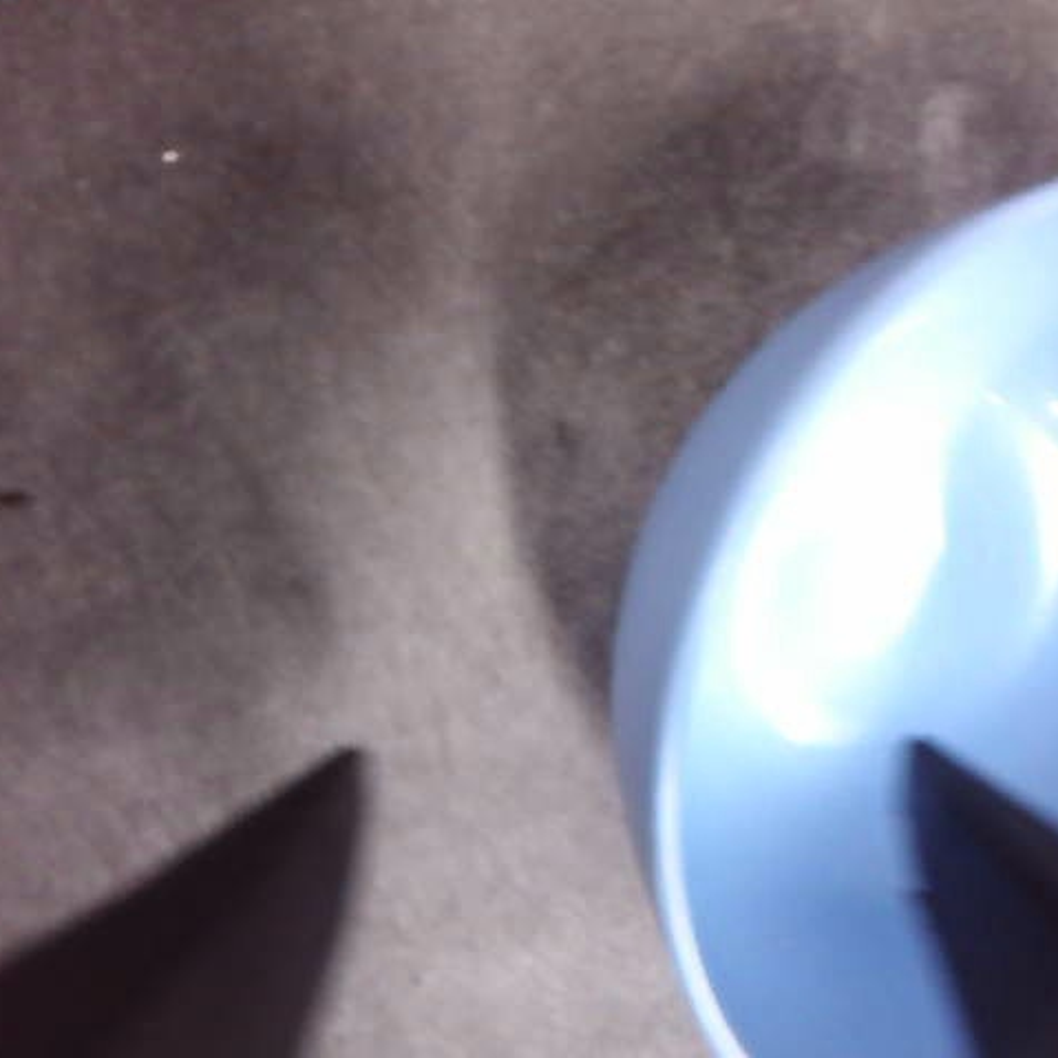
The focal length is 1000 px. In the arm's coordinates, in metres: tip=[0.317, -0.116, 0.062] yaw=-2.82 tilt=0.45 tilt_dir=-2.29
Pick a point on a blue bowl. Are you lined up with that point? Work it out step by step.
Blue bowl: pixel (1001, 506)
Where the gripper would land: (645, 769)
Offset right in the picture ≈ 0.082 m
Offset up in the picture ≈ 0.025 m
Picture right, in the arm's axes = (cos(yaw), sin(yaw)) = (cos(-2.82), sin(-2.82)) = (-0.949, -0.316)
Picture up, in the arm's axes = (-sin(yaw), cos(yaw)) = (0.316, -0.949)
Move = offset right · picture right + offset up · picture up = 0.082 · (-0.949, -0.316) + 0.025 · (0.316, -0.949) = (-0.070, -0.050) m
Goal = tip + move = (0.317, -0.116) + (-0.070, -0.050) = (0.247, -0.166) m
Length of the move = √((-0.070)² + (-0.050)²) = 0.086 m
Lined up (within 0.02 m)? 0.086 ≥ 0.02, so no
